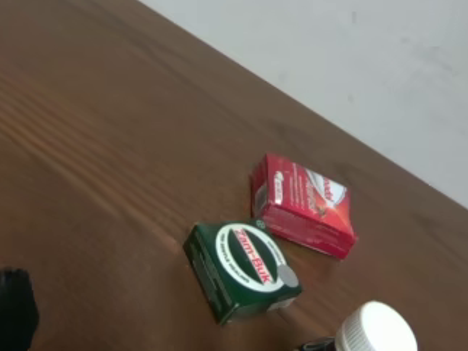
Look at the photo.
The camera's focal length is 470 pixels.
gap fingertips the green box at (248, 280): 21.6 cm
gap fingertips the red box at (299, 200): 29.3 cm
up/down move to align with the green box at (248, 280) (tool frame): down: 15.1 cm
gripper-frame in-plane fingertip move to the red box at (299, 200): right: 4.1 cm and down: 15.4 cm
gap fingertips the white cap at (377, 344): 12.4 cm
